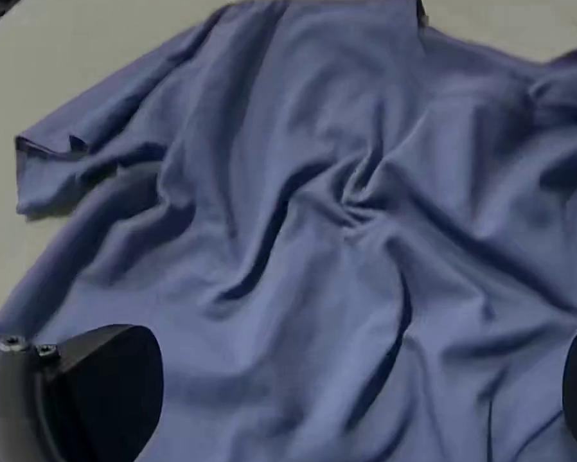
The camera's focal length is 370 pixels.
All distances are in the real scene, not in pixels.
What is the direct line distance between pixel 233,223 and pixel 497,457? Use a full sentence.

Between pixel 233,223 and pixel 497,457, the distance is 16.3 centimetres.

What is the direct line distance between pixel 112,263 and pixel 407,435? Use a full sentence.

Between pixel 112,263 and pixel 407,435, the distance is 16.5 centimetres.

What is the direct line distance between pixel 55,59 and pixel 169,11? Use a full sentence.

Between pixel 55,59 and pixel 169,11, the distance is 14.1 centimetres.

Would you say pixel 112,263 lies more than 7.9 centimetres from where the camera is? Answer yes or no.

yes

